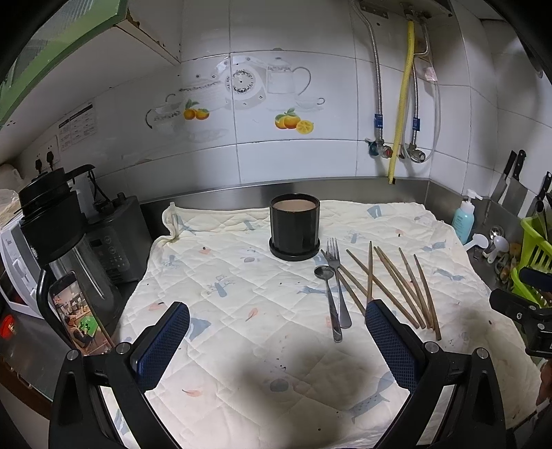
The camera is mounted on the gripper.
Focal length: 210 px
From the lens, the quilted cloth seen at (257, 373) is about 24.1 cm away.
The range from the camera to the metal spoon seen at (323, 271) is 40.7 cm.
Edge to edge, the black cylindrical holder seen at (294, 240) spans 9.6 cm.
Measured from the camera, the black cylindrical holder seen at (294, 240) is 42.3 cm away.
